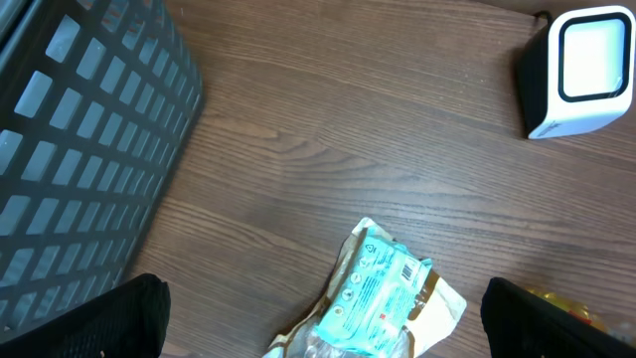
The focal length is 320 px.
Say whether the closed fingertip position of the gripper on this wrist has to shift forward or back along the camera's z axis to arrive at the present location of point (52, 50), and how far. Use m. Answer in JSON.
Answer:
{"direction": "forward", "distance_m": 0.084}

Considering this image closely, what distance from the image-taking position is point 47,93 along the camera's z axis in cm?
18.6

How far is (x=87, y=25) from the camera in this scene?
0.637ft

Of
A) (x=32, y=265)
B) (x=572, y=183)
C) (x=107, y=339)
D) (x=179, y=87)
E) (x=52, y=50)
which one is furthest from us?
(x=572, y=183)

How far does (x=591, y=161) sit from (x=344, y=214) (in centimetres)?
31.1

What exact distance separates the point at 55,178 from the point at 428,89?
0.395 metres

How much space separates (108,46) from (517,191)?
43.5 centimetres

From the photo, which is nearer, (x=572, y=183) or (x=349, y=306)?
(x=349, y=306)

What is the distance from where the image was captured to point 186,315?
387mm

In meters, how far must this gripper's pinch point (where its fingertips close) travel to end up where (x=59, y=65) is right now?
0.203

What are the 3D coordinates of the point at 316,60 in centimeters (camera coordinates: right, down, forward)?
(-0.4, -15.9, 42.9)

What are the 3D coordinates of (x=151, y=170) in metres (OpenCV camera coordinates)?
(-0.173, -0.010, 0.331)

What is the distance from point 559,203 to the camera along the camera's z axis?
1.270ft

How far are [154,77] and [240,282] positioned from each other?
246 mm

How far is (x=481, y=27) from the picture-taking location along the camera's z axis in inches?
16.74

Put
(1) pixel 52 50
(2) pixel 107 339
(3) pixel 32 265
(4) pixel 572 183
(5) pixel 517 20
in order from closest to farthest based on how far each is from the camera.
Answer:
(2) pixel 107 339
(1) pixel 52 50
(3) pixel 32 265
(4) pixel 572 183
(5) pixel 517 20

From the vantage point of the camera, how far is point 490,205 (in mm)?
390

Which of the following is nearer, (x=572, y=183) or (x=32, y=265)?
(x=32, y=265)

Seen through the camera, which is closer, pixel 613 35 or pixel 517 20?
pixel 613 35

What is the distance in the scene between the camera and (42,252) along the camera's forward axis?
0.228 metres

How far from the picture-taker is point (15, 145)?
18.0 centimetres

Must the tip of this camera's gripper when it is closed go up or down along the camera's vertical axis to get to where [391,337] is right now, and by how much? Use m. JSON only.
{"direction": "down", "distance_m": 0.125}

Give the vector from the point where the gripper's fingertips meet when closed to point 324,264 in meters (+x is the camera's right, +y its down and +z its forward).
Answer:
(0.007, 0.067, 0.293)

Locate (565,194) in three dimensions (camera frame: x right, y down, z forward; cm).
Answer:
(30.0, 1.7, 38.8)

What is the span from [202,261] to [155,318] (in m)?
0.324

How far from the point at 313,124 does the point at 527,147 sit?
26.9 cm

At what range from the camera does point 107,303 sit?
74 mm
